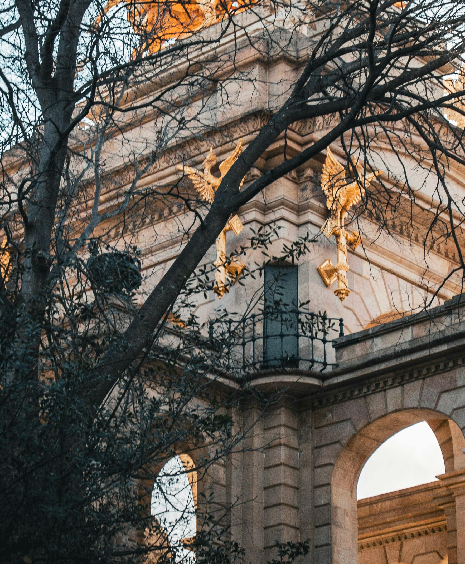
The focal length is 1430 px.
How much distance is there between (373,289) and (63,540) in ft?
56.8

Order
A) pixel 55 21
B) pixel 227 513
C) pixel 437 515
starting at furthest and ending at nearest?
pixel 437 515, pixel 227 513, pixel 55 21

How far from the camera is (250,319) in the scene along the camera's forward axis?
16499 millimetres

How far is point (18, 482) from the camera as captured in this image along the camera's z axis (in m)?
11.3

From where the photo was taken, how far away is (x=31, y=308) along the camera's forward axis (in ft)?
40.6

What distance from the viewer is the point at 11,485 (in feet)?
37.0

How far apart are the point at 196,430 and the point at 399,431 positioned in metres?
11.4

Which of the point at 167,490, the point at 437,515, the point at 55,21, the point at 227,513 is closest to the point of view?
the point at 55,21

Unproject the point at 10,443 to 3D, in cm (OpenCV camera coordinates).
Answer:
(-175, 126, 1149)

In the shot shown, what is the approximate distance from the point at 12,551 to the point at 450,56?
6565 millimetres

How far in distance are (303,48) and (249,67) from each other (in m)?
1.19

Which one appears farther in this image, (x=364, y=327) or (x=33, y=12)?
(x=364, y=327)

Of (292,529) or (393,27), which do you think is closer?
(393,27)

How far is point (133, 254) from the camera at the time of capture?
1695 centimetres

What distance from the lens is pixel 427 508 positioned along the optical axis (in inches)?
1055

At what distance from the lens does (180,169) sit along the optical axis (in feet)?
90.4

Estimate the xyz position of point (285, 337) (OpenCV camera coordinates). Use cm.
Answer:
(90, 94, 2442)

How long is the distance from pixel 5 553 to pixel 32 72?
494 centimetres

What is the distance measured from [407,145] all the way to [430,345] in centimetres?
325

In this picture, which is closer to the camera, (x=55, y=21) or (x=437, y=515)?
(x=55, y=21)

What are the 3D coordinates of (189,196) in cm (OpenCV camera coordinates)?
(-77, -152, 2543)

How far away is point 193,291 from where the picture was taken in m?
14.3

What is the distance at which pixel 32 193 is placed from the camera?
13731mm
